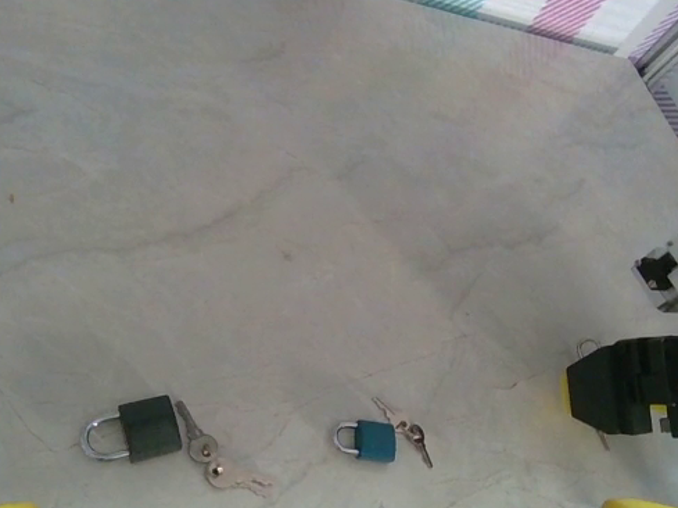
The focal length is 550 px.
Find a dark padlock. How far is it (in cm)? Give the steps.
Position in the image: (149, 421)
Opposite edges: (82, 445), (176, 420)
Size in the image = sqrt((176 - 82)^2 + (445 - 420)^2) = 97 px
Physical size ≈ 5.0 cm
Distance = focal length * physical size / size in the image = 550 * 5.0 / 97 = 28.4 cm
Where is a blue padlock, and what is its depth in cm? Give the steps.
Position in the image: (373, 437)
Opposite edges: (363, 458), (369, 421)
Size in the image = sqrt((369 - 363)^2 + (458 - 421)^2) = 37 px
Physical size ≈ 2.3 cm
Distance = focal length * physical size / size in the image = 550 * 2.3 / 37 = 34.2 cm
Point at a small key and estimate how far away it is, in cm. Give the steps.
Position in the image: (222, 472)
Opposite edges: (207, 470), (272, 486)
Size in the image = sqrt((272 - 207)^2 + (486 - 470)^2) = 67 px
Physical size ≈ 3.9 cm
Distance = focal length * physical size / size in the image = 550 * 3.9 / 67 = 32.0 cm
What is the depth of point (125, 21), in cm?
44.2
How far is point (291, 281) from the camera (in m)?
0.388
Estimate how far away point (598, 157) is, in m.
0.630
